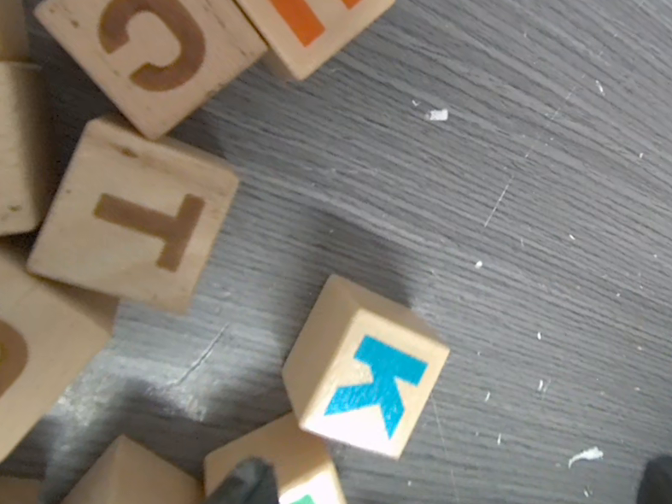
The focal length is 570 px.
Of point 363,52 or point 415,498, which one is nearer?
point 363,52

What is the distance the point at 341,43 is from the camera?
12.2 centimetres

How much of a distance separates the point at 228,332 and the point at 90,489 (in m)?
0.042

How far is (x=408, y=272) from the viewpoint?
17.2 cm

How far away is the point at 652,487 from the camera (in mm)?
88

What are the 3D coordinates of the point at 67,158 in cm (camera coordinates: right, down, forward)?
(-5.8, -2.1, 13.9)

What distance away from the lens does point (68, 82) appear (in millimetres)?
137

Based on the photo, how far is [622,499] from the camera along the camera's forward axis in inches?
8.60

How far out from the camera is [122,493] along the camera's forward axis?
141mm

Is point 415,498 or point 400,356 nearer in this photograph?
point 400,356

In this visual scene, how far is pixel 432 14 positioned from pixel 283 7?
58 millimetres

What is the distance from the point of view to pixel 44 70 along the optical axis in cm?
13.4

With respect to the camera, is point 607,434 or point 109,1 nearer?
point 109,1

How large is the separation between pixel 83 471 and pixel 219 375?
0.118 ft

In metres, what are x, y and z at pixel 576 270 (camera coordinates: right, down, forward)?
(0.084, 0.006, 0.190)

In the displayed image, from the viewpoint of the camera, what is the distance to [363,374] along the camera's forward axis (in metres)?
0.144

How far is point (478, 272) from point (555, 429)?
0.217ft

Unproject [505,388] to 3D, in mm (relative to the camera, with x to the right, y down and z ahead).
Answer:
(58, 42, 192)

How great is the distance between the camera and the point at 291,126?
0.154 m

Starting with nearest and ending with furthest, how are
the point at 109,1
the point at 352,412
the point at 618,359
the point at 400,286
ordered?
1. the point at 109,1
2. the point at 352,412
3. the point at 400,286
4. the point at 618,359

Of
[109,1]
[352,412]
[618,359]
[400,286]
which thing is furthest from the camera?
[618,359]

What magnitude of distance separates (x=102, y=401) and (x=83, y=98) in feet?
0.225

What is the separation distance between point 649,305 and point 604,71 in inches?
3.36
